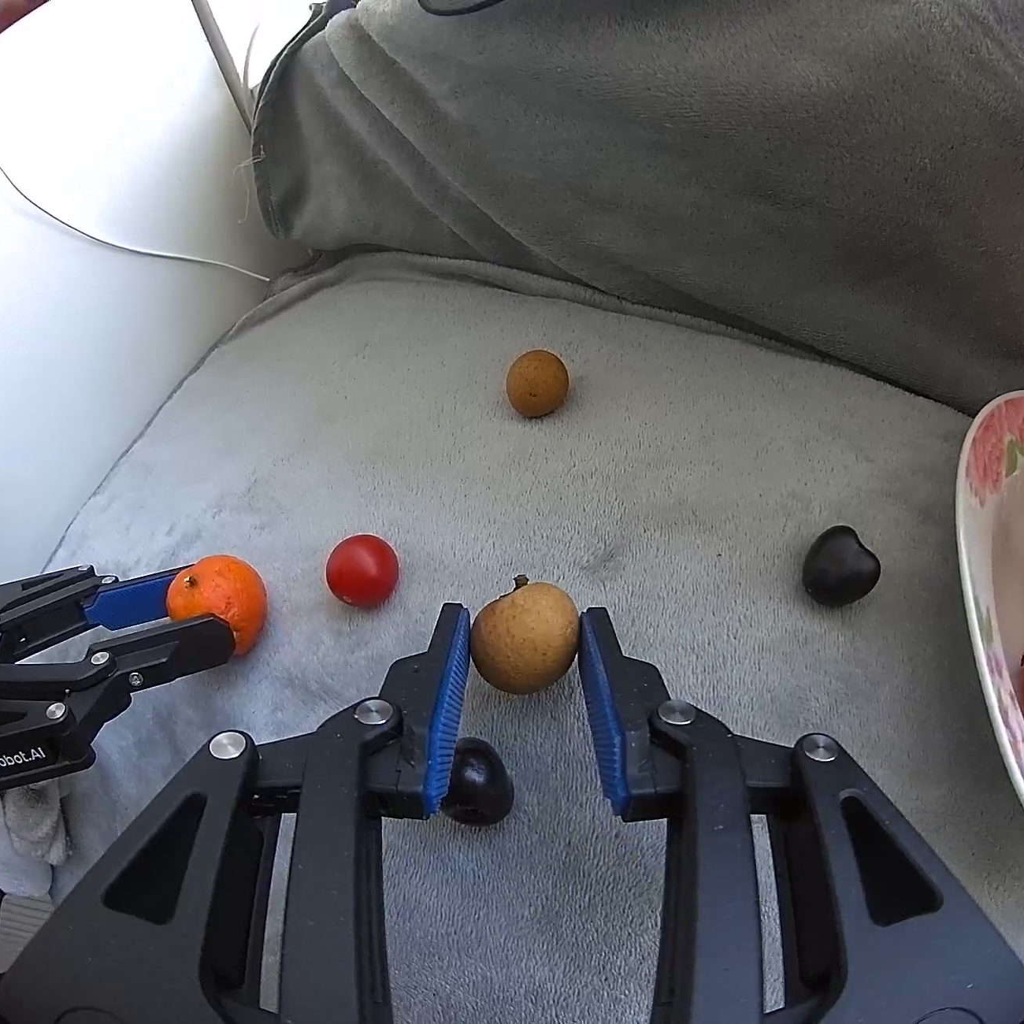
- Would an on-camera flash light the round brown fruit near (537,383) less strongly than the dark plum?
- yes
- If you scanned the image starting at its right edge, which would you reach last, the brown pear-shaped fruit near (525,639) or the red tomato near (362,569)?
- the red tomato
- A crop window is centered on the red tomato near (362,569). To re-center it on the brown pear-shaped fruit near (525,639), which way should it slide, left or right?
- right
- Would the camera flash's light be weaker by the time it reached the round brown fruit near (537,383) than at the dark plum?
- yes
